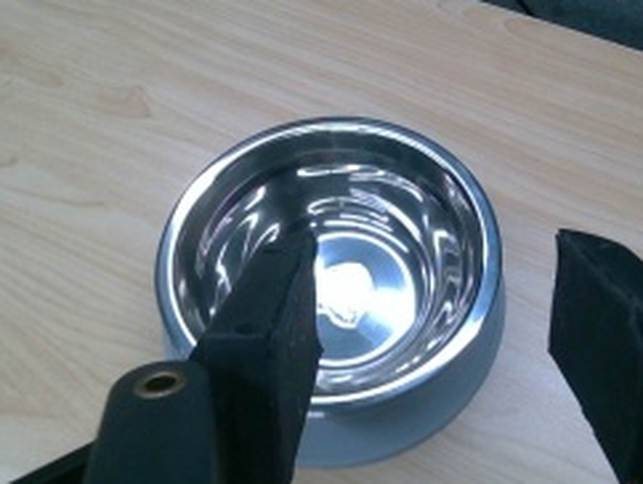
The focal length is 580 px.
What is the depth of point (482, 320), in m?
0.22
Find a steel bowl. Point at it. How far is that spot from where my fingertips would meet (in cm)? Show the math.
Where the fingertips would meet: at (435, 270), depth ≈ 11.2 cm
Steel bowl: at (349, 179), depth ≈ 28.0 cm
Forward = object depth - fingertip depth = 28.0 - 11.2 = 16.8 cm
Right of the fingertips ≈ -2.8 cm
Down from the fingertips ≈ -3.4 cm
Straight-line distance = √(forward² + right² + down²) = √(16.8² + (-2.8)² + (-3.4)²) = 17.4 cm
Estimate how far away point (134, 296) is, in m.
0.28
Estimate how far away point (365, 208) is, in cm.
28.3
